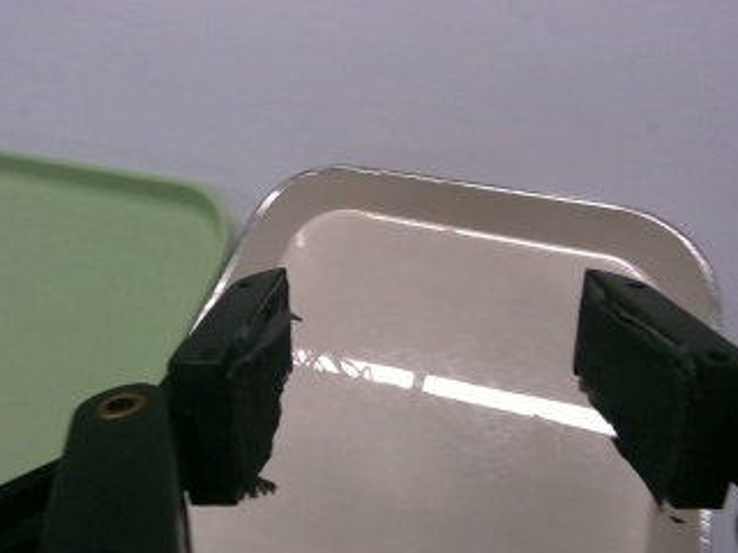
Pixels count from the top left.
<question>Find a green tray. Give the pixel, then the depth in centimetres.</question>
<answer>(42,286), 22 cm</answer>
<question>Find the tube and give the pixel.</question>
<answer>I'd need a view that shows the tube, and this one doesn't.</answer>
